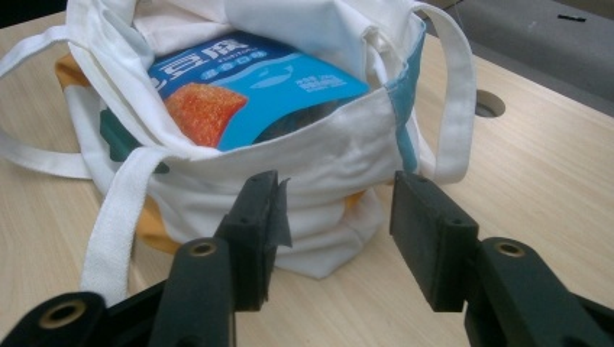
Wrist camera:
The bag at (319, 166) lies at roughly 16.5 centimetres from the camera.
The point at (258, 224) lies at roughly 7.4 centimetres from the camera.
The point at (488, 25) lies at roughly 165.3 centimetres from the camera.
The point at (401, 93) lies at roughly 15.6 centimetres from the camera.
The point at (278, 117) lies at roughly 19.1 centimetres from the camera.
